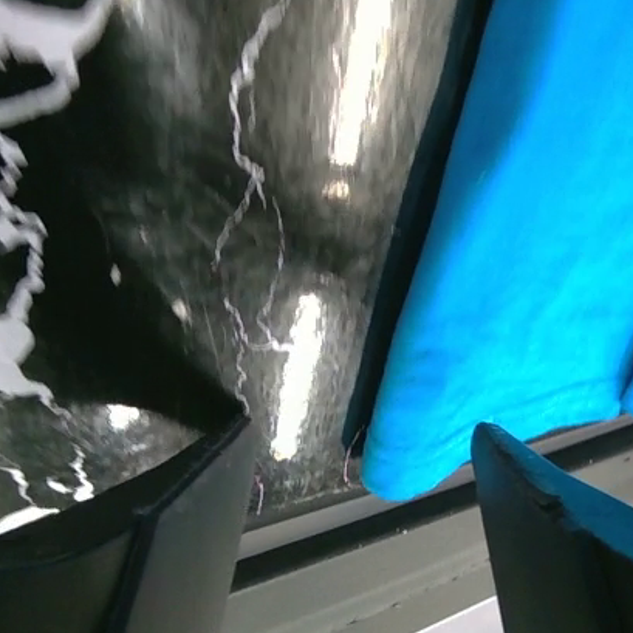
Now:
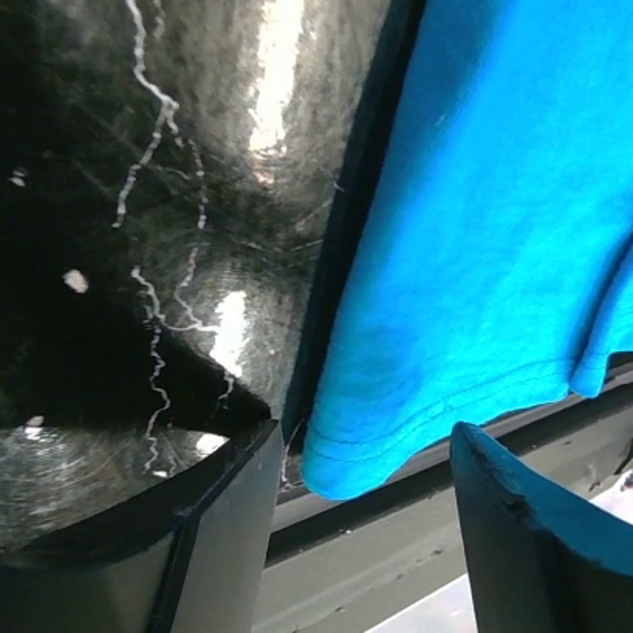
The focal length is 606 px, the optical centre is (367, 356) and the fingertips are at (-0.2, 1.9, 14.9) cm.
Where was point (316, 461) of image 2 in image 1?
[373, 464]
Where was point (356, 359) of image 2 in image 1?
[409, 376]
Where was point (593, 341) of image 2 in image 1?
out of view
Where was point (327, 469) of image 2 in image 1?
[383, 472]
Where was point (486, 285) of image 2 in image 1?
[533, 312]
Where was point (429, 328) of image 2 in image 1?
[477, 350]
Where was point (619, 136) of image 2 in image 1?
out of view
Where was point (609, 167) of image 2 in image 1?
out of view
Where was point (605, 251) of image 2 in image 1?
out of view
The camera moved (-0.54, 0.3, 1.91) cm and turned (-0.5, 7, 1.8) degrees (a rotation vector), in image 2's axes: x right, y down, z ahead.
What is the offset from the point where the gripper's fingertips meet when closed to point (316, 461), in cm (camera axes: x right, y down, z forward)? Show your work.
Same point in image 1: (373, 464)
Lens distortion: small
Corrected for the turn = (373, 464) rotated by (0.5, -7, -1.8) degrees = (302, 460)
Shift in x = 302 - 316 = -14 px
Pixels from centre = 302 - 367 = -65 px
Depth = (focal length * move right - pixels from centre * move ahead) / shift = (606 * (-0.54) - (-65) * 1.91) / (-14) = (-327.24 - (-124.15)) / (-14) = -203.09 / (-14) = 14.5 cm
Right of the camera = (x - centre x) * depth / focal length = (316 - 367) * 14.5 / 606 = -1.2 cm
Down from the camera = (y - centre y) * depth / focal length = (461 - 356) * 14.5 / 606 = 2.5 cm
From the fingertips = (right, down, depth) - fingertips = (-1.2, 2.5, 14.5) - (-0.2, 1.9, 14.9) = (-1.0, 0.6, -0.4) cm
Between the fingers? yes
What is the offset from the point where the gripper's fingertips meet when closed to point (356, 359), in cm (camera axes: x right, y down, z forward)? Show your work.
Same point in image 1: (409, 376)
Lens distortion: small
Corrected for the turn = (409, 376) rotated by (0.5, -7, -1.8) degrees = (335, 371)
Shift in x = 335 - 356 = -21 px
Pixels from centre = 335 - 367 = -32 px
Depth = (focal length * move right - pixels from centre * move ahead) / shift = (606 * (-0.54) - (-32) * 1.91) / (-21) = (-327.24 - (-61.12)) / (-21) = -266.12 / (-21) = 12.7 cm
Right of the camera = (x - centre x) * depth / focal length = (356 - 367) * 12.7 / 606 = -0.2 cm
Down from the camera = (y - centre y) * depth / focal length = (359 - 356) * 12.7 / 606 = 0.1 cm
From the fingertips = (right, down, depth) - fingertips = (-0.2, 0.1, 12.7) - (-0.2, 1.9, 14.9) = (0.0, -1.8, -2.2) cm
Between the fingers? no
